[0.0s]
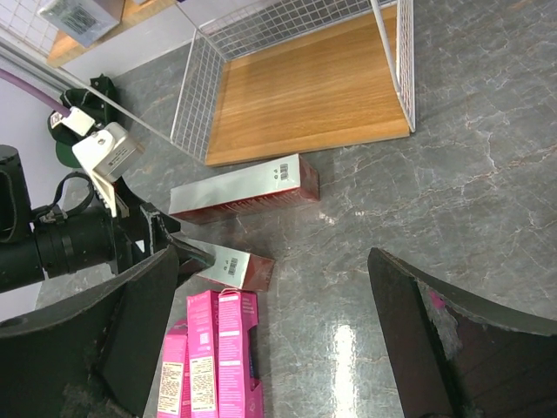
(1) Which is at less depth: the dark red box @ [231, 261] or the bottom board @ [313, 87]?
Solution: the dark red box
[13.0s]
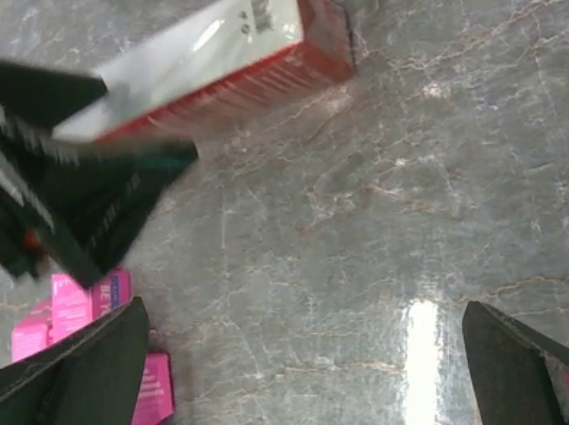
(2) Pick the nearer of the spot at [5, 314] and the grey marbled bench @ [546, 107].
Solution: the grey marbled bench @ [546, 107]
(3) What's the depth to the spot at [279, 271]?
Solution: 308 mm
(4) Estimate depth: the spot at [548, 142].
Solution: 240 mm
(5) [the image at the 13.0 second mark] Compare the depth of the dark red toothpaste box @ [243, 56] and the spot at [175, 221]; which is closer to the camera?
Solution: the dark red toothpaste box @ [243, 56]
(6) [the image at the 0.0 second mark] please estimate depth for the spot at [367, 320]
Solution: 342 mm
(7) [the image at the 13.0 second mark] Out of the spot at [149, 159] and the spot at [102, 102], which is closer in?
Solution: the spot at [149, 159]
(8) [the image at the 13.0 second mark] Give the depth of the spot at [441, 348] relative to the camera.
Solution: 252 mm
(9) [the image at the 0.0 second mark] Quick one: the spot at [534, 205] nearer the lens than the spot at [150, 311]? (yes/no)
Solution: no
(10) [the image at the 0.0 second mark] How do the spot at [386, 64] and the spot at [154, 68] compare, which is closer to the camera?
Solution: the spot at [386, 64]
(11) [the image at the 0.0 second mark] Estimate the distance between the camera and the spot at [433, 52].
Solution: 395 mm
